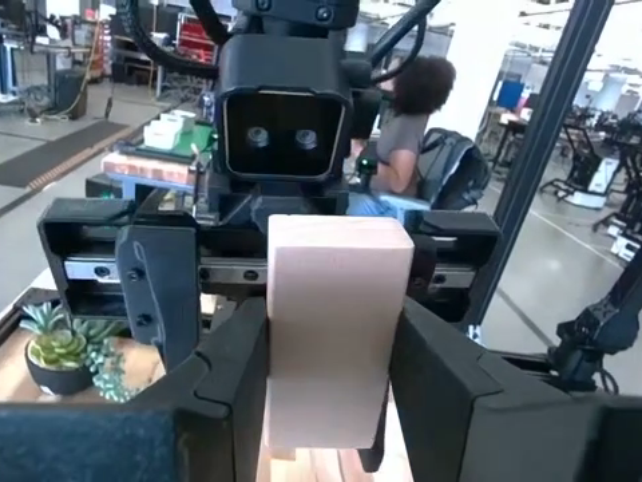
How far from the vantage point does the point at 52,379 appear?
0.53 metres

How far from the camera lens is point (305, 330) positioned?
0.313 ft

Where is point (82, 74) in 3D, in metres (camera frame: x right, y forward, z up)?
(-2.850, 4.949, 1.990)

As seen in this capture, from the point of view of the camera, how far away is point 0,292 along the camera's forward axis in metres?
2.05

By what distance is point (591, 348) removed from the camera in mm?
808

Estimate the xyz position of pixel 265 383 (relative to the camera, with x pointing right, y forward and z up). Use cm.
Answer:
(-1.2, 9.4, -3.1)

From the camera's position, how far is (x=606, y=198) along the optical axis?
485.7 cm

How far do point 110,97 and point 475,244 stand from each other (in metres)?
6.22

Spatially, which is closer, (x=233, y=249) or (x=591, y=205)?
(x=233, y=249)

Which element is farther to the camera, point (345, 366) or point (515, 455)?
point (345, 366)

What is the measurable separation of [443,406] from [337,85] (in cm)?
11.8

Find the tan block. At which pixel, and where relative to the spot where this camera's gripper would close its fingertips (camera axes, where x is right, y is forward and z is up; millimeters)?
[335,328], offset (1, -14, 1)

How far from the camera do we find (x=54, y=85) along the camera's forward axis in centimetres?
480.9

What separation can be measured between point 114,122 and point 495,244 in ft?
18.89

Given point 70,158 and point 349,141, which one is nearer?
point 349,141

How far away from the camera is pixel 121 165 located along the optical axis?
64.41 inches

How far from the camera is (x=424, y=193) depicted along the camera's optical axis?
1.76 metres

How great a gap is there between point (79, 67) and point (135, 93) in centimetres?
85.7
